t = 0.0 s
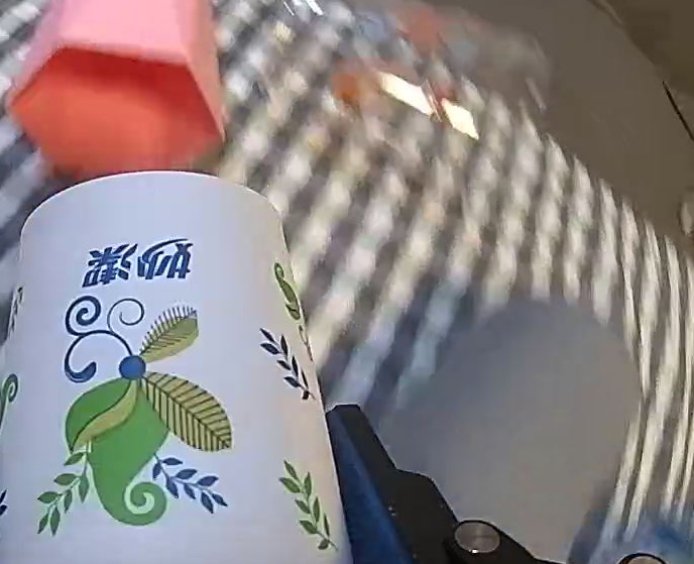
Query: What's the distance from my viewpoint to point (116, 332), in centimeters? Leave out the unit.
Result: 8.5
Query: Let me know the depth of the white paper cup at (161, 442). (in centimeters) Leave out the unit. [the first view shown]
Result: 7.8
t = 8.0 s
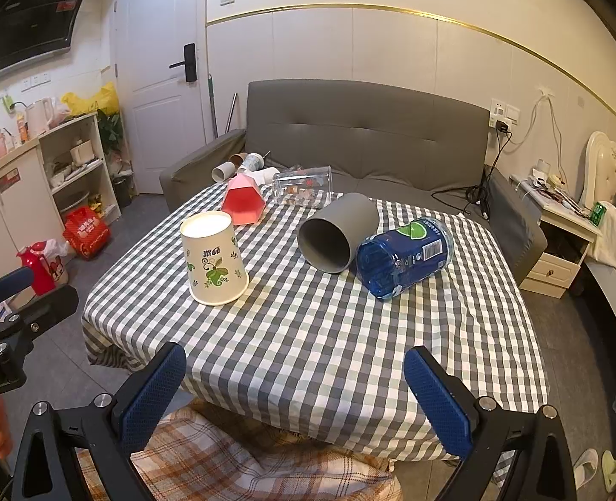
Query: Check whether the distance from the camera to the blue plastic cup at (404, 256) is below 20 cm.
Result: No
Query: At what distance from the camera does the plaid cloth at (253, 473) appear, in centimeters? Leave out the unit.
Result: 21.8
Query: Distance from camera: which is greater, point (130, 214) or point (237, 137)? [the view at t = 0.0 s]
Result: point (237, 137)
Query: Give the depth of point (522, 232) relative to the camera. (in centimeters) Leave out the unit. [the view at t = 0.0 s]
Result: 27.0
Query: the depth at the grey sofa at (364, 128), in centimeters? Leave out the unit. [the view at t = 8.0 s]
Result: 105.7
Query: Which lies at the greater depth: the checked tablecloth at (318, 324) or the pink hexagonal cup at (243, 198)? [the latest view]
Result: pink hexagonal cup
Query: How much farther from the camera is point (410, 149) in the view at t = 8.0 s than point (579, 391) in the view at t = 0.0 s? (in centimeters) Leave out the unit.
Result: 87.1
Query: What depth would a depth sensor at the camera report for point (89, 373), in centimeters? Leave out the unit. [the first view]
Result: 8.2
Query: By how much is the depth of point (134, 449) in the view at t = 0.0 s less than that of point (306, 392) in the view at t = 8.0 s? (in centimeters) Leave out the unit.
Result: 11.1
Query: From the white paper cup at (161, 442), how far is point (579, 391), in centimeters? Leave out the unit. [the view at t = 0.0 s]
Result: 12.3
